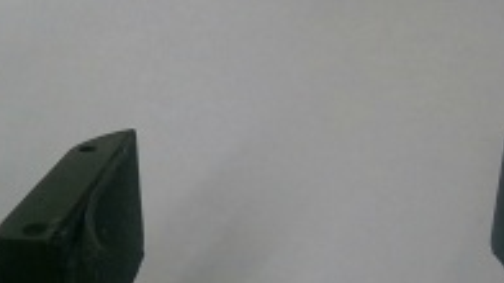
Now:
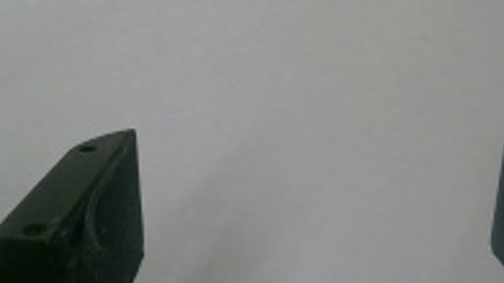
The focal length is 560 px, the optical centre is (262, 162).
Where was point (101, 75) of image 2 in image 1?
[105, 72]
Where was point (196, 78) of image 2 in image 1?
[201, 75]
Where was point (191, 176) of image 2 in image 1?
[195, 174]
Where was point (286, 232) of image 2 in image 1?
[291, 232]
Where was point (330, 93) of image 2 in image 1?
[336, 92]
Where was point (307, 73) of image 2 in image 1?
[313, 71]
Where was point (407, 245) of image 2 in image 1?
[413, 246]
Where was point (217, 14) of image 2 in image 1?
[223, 11]
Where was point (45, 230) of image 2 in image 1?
on the gripper
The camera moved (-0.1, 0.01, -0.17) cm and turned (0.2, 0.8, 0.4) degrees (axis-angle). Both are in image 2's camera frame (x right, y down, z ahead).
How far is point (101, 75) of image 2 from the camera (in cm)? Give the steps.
In image 1: (105, 72)
Lens distortion: small
With the camera's turn undone = (105, 72) rotated by (-0.2, -0.8, -0.4) degrees = (96, 75)
Shift in x = 96 − 101 = -5 px, too small to triangulate
Depth by eye ≈ 18.1 cm
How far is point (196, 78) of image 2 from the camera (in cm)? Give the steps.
In image 1: (201, 75)
Lens distortion: small
With the camera's turn undone = (201, 75) rotated by (-0.2, -0.8, -0.4) degrees = (193, 77)
Shift in x = 193 − 196 = -3 px, too small to triangulate
Depth by eye ≈ 19.1 cm
